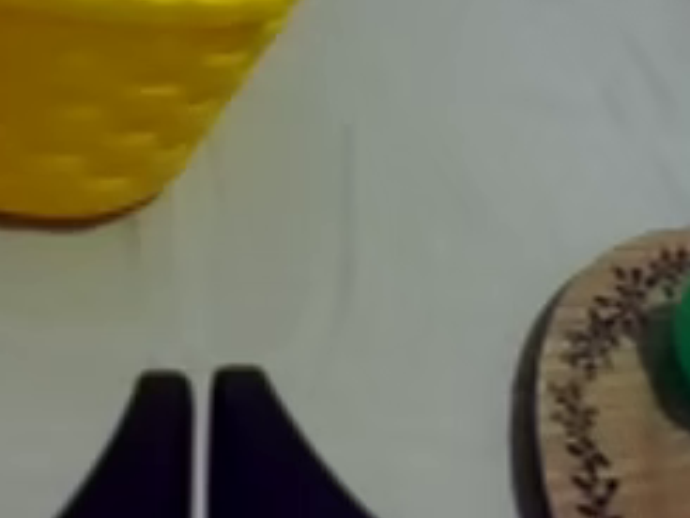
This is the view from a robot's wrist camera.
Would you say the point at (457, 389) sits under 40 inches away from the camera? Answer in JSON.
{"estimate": true}
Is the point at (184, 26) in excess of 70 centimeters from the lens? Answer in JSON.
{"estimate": false}
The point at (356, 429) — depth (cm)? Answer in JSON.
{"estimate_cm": 38.8}
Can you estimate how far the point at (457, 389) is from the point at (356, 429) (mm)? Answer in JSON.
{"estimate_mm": 51}
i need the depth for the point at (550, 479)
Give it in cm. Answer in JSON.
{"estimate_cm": 38.0}
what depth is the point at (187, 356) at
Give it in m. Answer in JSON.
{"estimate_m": 0.386}
